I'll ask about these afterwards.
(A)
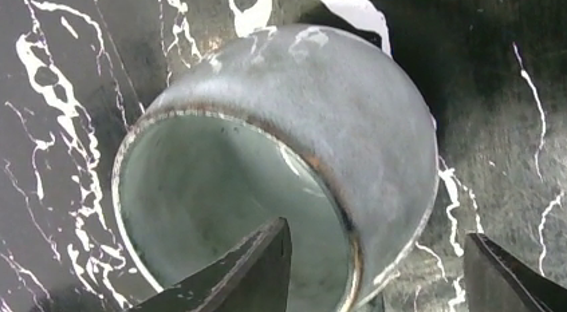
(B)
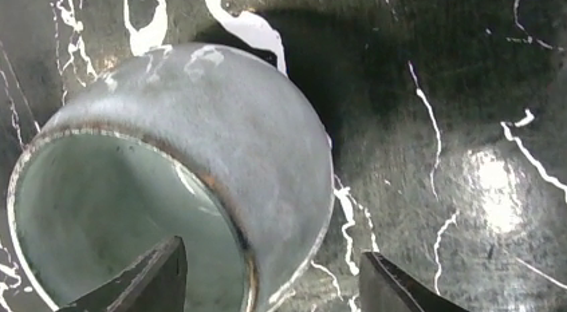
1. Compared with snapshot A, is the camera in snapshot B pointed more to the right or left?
right
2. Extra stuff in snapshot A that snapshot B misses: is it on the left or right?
left
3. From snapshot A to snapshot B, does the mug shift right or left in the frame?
left
